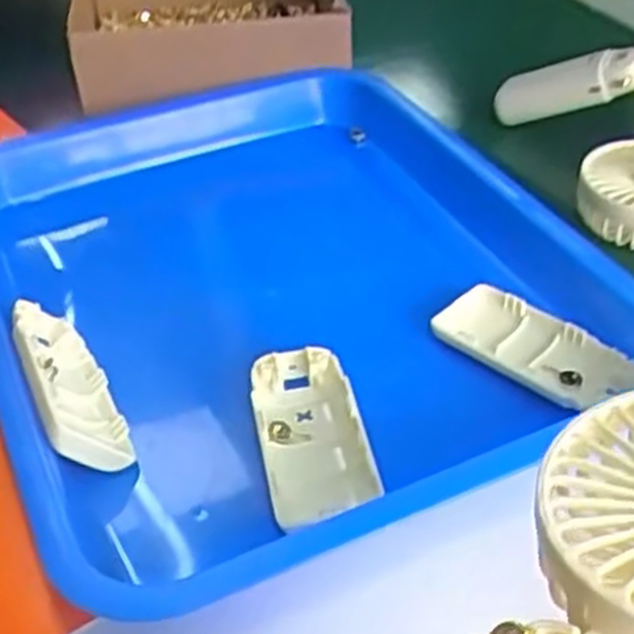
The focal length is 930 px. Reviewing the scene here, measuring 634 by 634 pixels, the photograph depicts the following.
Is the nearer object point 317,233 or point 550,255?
point 550,255

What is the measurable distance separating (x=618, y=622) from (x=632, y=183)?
1.301ft

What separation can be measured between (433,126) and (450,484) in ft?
0.909

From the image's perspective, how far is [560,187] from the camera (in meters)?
0.670

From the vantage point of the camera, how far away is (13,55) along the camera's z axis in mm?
827

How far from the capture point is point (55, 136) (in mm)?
605

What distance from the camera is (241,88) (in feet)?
2.114

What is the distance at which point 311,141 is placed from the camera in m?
0.661

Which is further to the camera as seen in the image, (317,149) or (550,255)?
(317,149)

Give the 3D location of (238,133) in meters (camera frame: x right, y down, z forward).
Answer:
(-0.055, -0.128, 0.661)

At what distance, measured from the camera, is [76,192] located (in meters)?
0.609

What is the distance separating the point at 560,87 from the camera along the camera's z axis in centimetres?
64.6

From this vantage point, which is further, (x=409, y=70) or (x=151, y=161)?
(x=409, y=70)

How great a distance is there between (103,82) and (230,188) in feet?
0.368

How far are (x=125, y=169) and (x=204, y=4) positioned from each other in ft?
0.860

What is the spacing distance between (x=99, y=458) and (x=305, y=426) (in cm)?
9.3

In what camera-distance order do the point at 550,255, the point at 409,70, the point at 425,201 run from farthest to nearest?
the point at 409,70, the point at 425,201, the point at 550,255

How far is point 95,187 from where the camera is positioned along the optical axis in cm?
61.3

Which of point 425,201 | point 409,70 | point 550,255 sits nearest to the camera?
point 550,255

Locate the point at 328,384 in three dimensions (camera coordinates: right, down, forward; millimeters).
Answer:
(5, 32, 445)

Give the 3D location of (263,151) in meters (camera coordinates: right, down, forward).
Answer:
(-0.037, -0.116, 0.661)

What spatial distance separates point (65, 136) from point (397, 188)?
0.710ft

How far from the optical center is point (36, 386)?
1.373 feet
